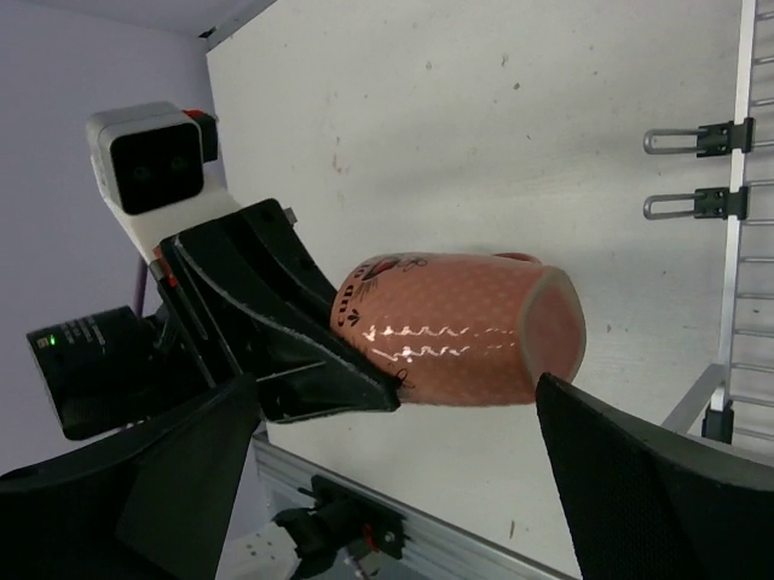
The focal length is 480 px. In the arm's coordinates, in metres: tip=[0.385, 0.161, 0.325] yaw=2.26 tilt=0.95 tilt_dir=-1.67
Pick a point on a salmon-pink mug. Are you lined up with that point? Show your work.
Salmon-pink mug: at (468, 329)
Spot straight below the gripper: (444, 335)
Offset right in the picture ≈ 0.008 m
Offset up in the picture ≈ 0.004 m
Picture right, in the arm's axes = (cos(yaw), sin(yaw)) = (cos(2.26), sin(2.26)) = (-0.636, 0.772)
Picture up, in the arm's axes = (-sin(yaw), cos(yaw)) = (-0.772, -0.636)
Move = offset right · picture right + offset up · picture up = 0.008 · (-0.636, 0.772) + 0.004 · (-0.772, -0.636) = (-0.008, 0.004) m
New position = tip + move = (0.385, 0.161) + (-0.008, 0.004) = (0.377, 0.165) m
Distance to move = √((-0.008)² + 0.004²) = 0.009 m
Lined up (within 0.02 m)? 0.009 < 0.02, so yes
